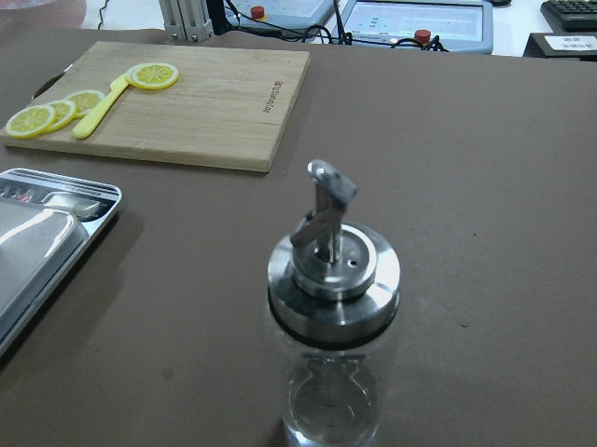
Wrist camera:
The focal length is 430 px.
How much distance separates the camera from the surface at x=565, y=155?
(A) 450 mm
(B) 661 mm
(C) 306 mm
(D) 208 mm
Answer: (A)
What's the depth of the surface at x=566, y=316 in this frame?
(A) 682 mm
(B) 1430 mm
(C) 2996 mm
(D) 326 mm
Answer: (D)
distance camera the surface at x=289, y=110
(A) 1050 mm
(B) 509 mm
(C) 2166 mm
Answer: (B)
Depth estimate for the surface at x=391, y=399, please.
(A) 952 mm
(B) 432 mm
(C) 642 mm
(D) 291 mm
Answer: (D)
